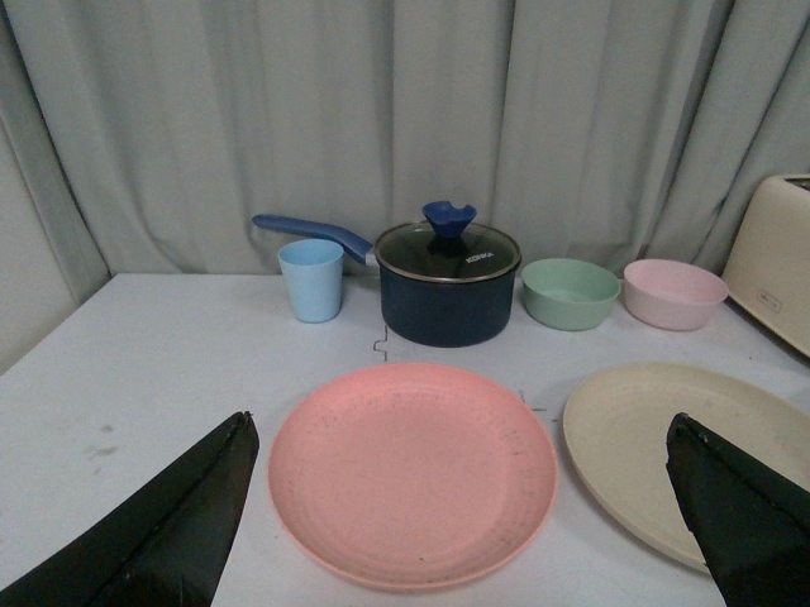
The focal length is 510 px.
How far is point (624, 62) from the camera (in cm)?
55.6
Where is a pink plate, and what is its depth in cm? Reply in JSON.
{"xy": [411, 476], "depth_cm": 41.9}
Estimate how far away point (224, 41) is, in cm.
53.3
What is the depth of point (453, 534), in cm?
37.3
